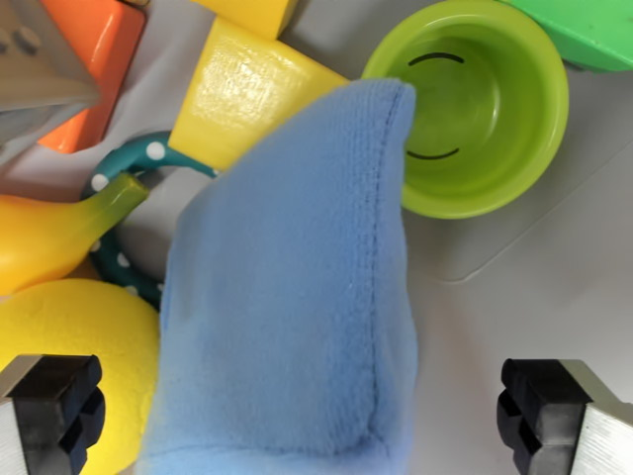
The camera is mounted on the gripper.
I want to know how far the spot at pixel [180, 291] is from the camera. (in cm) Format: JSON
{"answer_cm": 13.1}

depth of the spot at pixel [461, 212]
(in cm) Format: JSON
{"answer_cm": 13.9}

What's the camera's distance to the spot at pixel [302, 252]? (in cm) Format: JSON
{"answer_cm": 9.3}

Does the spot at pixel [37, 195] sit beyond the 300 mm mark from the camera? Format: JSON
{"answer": false}

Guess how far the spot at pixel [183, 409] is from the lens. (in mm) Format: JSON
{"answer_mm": 111}

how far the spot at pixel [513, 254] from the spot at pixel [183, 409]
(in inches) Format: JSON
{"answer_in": 4.0}

